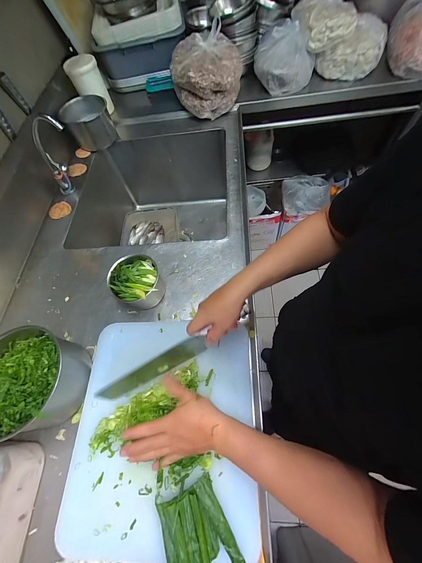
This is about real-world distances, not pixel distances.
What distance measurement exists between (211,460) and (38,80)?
1.515 m

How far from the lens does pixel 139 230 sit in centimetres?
103.9

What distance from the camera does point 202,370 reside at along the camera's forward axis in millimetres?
480

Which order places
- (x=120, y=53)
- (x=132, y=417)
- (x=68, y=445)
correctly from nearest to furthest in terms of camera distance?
(x=132, y=417) → (x=68, y=445) → (x=120, y=53)

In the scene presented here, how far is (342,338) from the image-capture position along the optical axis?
2.314ft

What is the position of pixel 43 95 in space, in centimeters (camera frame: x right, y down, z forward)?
(-65.0, -72.4, 90.6)

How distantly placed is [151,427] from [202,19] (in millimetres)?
1377

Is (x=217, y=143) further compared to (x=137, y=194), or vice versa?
(x=137, y=194)

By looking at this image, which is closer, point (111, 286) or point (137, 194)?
point (111, 286)

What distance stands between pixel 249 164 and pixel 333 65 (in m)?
0.576

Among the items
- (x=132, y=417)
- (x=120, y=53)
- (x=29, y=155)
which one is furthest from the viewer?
(x=120, y=53)

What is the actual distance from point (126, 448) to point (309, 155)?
1.349m

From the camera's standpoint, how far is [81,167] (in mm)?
868

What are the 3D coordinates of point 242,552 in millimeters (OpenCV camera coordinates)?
(48, 417, 359)

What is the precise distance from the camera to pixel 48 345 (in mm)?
501

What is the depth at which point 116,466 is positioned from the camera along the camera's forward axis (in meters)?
0.428

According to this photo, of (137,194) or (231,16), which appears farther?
(137,194)

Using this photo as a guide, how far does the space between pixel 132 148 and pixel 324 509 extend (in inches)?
44.52

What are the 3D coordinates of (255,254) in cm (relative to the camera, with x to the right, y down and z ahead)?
(29.6, -17.8, 154.8)

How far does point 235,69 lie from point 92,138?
57.3 centimetres

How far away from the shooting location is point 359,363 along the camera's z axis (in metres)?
0.649

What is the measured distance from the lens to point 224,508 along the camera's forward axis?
38.3 centimetres

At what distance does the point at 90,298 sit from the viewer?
2.085ft
